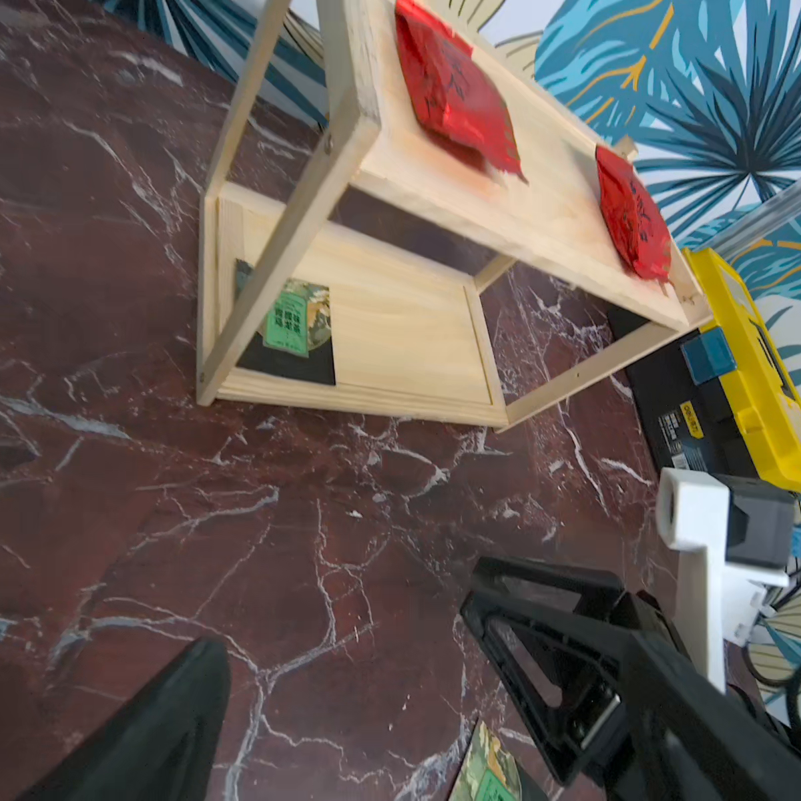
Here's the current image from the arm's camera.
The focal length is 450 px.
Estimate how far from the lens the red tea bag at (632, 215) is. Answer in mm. roughly 309 mm
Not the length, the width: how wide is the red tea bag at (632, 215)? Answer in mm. roughly 36 mm
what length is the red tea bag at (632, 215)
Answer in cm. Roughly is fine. roughly 10 cm
